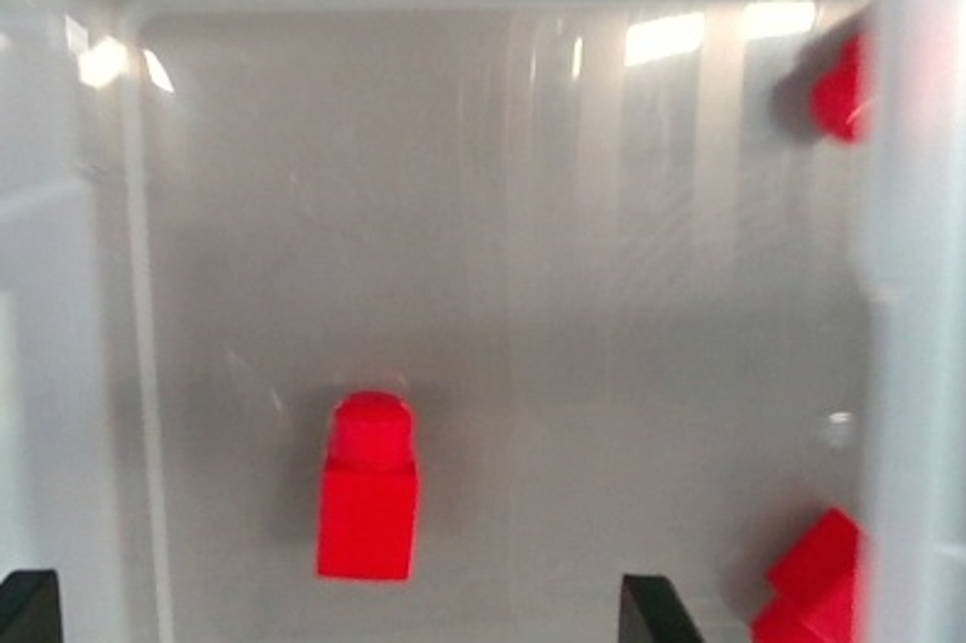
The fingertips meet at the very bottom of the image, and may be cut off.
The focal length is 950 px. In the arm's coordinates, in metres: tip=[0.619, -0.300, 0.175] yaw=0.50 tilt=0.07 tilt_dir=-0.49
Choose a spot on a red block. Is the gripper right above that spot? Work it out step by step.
Red block: pixel (370, 490)
Spot straight below the gripper: (350, 375)
Offset right in the picture ≈ 0.007 m
Offset up in the picture ≈ -0.028 m
Picture right, in the arm's axes = (cos(yaw), sin(yaw)) = (cos(0.50), sin(0.50)) = (0.878, 0.479)
Picture up, in the arm's axes = (-sin(yaw), cos(yaw)) = (-0.479, 0.878)
Move = offset right × picture right + offset up × picture up = 0.007 × (0.878, 0.479) + (-0.028) × (-0.479, 0.878) = (0.020, -0.021) m
New position = tip + move = (0.619, -0.300) + (0.020, -0.021) = (0.639, -0.321) m
Distance to move = √(0.020² + (-0.021)²) = 0.029 m
Lined up (within 0.02 m)? 0.029 ≥ 0.02, so no
